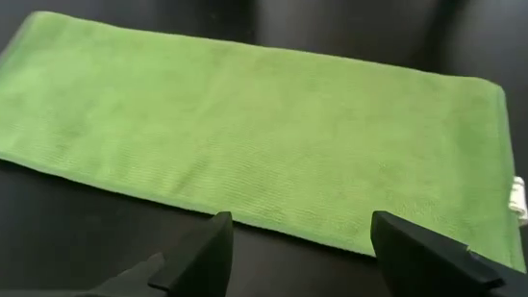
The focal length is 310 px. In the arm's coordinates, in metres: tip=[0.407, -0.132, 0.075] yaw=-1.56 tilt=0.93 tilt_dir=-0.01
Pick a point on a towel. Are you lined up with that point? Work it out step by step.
Towel: pixel (301, 139)
Spot straight below the gripper: (288, 284)
Error right in the picture ~ 0.011 m
Error up in the picture ~ 0.096 m
Picture right, in the arm's axes = (cos(yaw), sin(yaw)) = (cos(-1.56), sin(-1.56)) = (0.011, -1.000)
Picture up, in the arm's axes = (-sin(yaw), cos(yaw)) = (1.000, 0.011)
Move = error right * picture right + error up * picture up = 0.011 * (0.011, -1.000) + 0.096 * (1.000, 0.011) = (0.096, -0.010) m
New position = tip + move = (0.407, -0.132) + (0.096, -0.010) = (0.503, -0.142) m
Length of the move = sqrt(0.096**2 + (-0.010)**2) = 0.097 m
Lined up (within 0.02 m)? 0.097 >= 0.02, so no
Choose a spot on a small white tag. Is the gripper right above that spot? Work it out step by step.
Small white tag: pixel (516, 195)
Spot straight below the gripper: (288, 284)
Error right in the picture ~ 0.142 m
Error up in the picture ~ 0.049 m
Picture right, in the arm's axes = (cos(yaw), sin(yaw)) = (cos(-1.56), sin(-1.56)) = (0.011, -1.000)
Picture up, in the arm's axes = (-sin(yaw), cos(yaw)) = (1.000, 0.011)
Move = error right * picture right + error up * picture up = 0.142 * (0.011, -1.000) + 0.049 * (1.000, 0.011) = (0.051, -0.141) m
New position = tip + move = (0.407, -0.132) + (0.051, -0.141) = (0.458, -0.273) m
Length of the move = sqrt(0.051**2 + (-0.141)**2) = 0.150 m
Lined up (within 0.02 m)? 0.150 >= 0.02, so no
